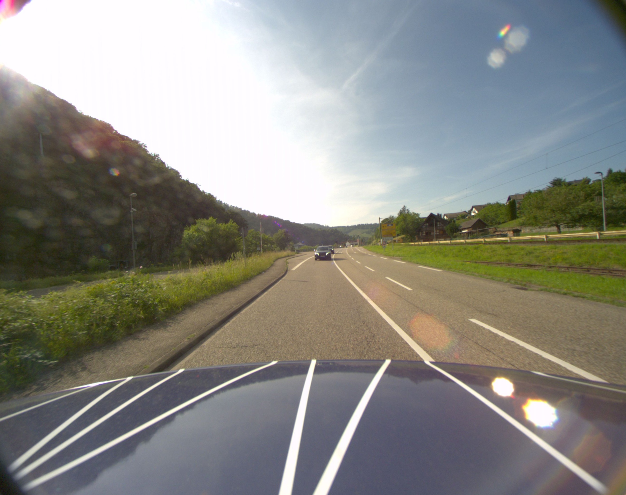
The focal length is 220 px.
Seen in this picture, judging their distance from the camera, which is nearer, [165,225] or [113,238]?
[113,238]

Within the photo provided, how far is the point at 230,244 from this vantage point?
3397 cm

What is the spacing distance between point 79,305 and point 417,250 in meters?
30.2

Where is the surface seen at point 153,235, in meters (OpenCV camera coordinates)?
(-54.88, -4.81, 75.31)

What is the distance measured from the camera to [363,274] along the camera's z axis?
12.7m

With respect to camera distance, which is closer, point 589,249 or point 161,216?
point 589,249

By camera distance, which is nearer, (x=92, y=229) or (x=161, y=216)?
(x=92, y=229)

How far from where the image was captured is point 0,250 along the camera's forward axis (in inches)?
1926

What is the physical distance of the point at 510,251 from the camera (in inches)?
620

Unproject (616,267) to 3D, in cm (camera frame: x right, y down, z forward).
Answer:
(1324, 75, 962)

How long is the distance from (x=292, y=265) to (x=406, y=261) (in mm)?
10382

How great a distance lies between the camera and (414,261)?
18.2 metres

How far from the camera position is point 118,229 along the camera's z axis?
71240 mm

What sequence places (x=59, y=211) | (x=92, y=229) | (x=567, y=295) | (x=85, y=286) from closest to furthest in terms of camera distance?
(x=567, y=295) → (x=85, y=286) → (x=59, y=211) → (x=92, y=229)

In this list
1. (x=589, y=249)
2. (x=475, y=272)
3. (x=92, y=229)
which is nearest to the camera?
(x=475, y=272)

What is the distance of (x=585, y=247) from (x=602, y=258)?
5.64 feet

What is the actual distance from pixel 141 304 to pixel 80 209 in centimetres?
9086

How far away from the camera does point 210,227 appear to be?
32.1 metres

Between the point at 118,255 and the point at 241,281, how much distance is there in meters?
83.2

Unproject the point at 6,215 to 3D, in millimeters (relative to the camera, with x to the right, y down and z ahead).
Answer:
(-73185, -8050, 52300)

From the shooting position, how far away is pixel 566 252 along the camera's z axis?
12.4 metres

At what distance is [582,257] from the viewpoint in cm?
1123

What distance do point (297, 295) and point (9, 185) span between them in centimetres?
9206
